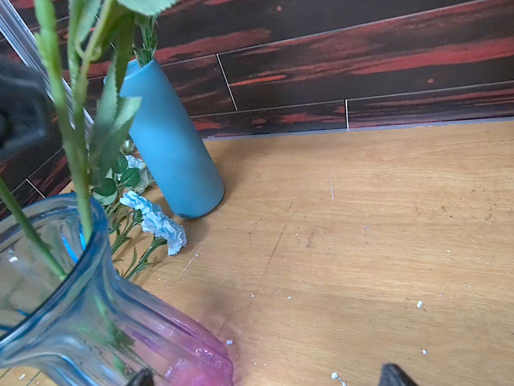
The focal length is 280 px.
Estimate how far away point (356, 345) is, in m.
0.282
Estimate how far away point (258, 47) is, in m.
0.497
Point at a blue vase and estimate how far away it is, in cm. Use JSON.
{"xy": [165, 135], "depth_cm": 39.1}
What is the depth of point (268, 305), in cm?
33.6
